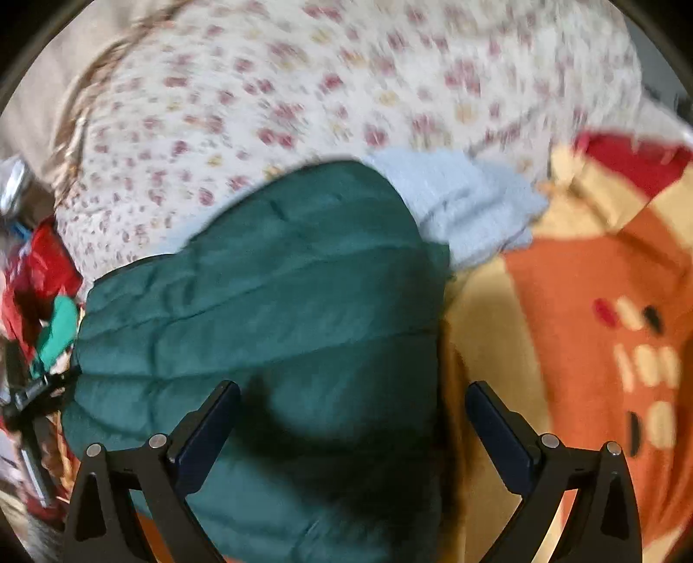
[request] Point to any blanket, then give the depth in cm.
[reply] (576, 303), 17 centimetres
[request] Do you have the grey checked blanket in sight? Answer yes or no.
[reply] no
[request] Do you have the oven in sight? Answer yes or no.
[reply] no
